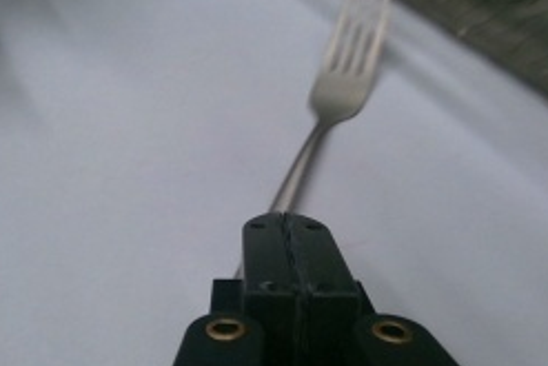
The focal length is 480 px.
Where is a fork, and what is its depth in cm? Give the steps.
Pixel: (344, 78)
Opposite edges: (314, 89), (362, 106)
Span in the image = sqrt((362 - 314)^2 + (106 - 89)^2) = 51 px
Actual span ≈ 2.3 cm
Depth = focal length * actual span / span in the image = 480 * 2.3 / 51 = 21.6 cm
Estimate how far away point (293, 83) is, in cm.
21.3
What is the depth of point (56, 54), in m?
0.251
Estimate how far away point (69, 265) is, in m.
0.186
